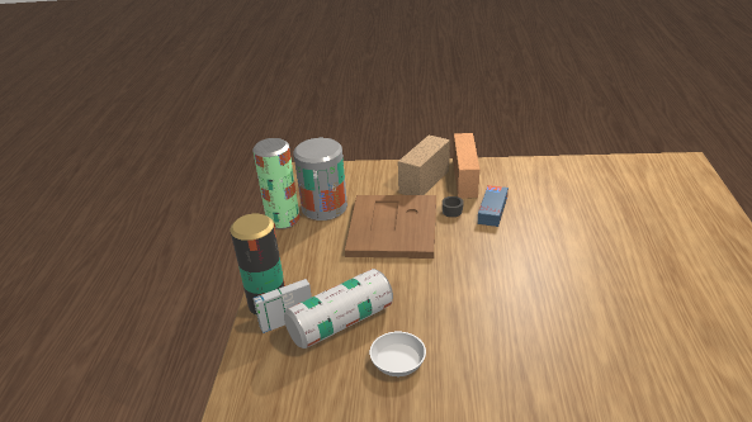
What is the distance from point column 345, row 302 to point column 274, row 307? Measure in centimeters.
9

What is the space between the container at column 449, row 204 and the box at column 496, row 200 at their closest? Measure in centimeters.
3

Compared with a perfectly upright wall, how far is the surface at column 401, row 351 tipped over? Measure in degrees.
89

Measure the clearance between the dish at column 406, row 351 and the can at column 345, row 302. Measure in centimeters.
4

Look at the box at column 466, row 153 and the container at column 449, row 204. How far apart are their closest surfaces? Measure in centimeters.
2

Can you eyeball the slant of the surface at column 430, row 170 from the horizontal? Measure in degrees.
90

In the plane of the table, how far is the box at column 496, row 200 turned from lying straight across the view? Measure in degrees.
72

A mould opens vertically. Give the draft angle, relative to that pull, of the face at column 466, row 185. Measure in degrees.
1

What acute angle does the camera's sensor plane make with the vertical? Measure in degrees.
34

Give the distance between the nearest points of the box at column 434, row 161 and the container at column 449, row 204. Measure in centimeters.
5

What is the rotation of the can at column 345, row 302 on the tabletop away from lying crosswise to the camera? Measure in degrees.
35

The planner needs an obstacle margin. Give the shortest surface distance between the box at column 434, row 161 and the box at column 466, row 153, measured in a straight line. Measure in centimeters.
1

